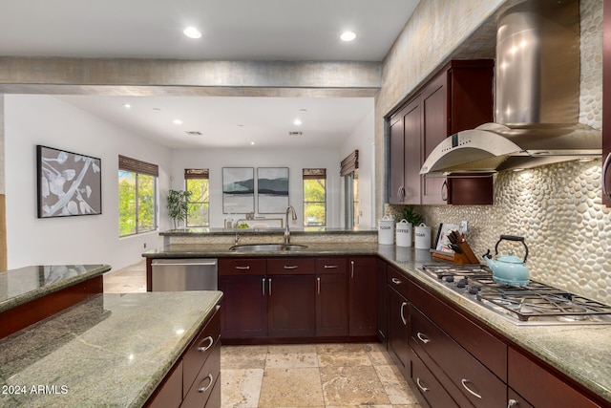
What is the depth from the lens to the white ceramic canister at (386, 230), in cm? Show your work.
Edge pixels: (386, 215), (386, 245)
Real span across the view ≈ 30.9 cm
Span in pixels = 245 − 215 = 30 px
Focal length ≈ 310 px
Depth = focal length × real span / span in pixels = 310 × 30.9 / 30 = 319.3 cm
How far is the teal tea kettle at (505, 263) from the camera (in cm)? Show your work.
Edge pixels: (505, 234), (505, 284)
Real span across the view ≈ 25.0 cm
Span in pixels = 284 − 234 = 50 px
Depth = focal length × real span / span in pixels = 310 × 25.0 / 50 = 155.0 cm
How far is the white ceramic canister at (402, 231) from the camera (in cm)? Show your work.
Edge pixels: (404, 218), (403, 247)
Real span across the view ≈ 28.5 cm
Span in pixels = √((404 − 403)² + (247 − 218)²) = 29 px
Depth = focal length × real span / span in pixels = 310 × 28.5 / 29 = 304.7 cm
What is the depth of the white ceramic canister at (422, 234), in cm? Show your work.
Edge pixels: (422, 222), (422, 250)
Real span across the view ≈ 25.6 cm
Span in pixels = 250 − 222 = 28 px
Depth = focal length × real span / span in pixels = 310 × 25.6 / 28 = 283.4 cm
